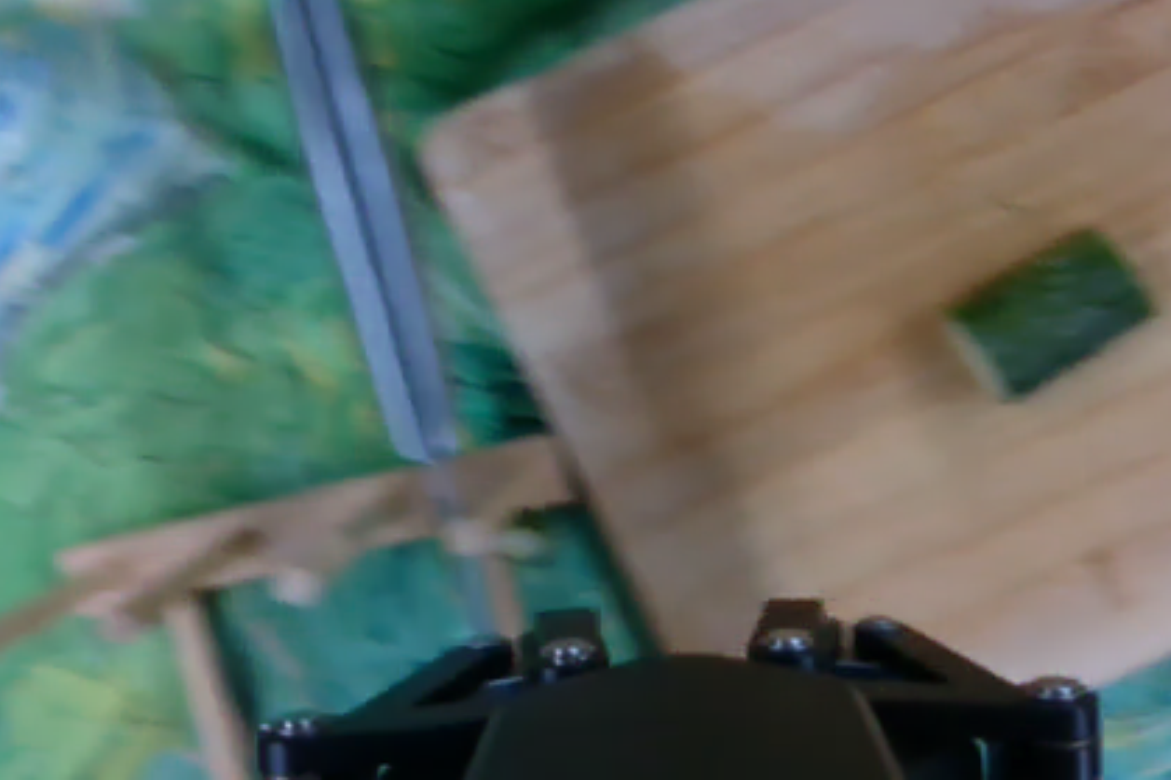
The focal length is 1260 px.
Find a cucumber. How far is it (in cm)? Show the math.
Pixel: (1060, 306)
Edge pixels: (968, 362), (1128, 266)
Apparent span = √((1128 - 968)² + (362 - 266)²) = 187 px
Actual span ≈ 5.3 cm
Distance = focal length × actual span / apparent span = 1260 × 5.3 / 187 = 35.7 cm
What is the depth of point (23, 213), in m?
0.394
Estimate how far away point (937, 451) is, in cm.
38.2
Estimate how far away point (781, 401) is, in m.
0.381
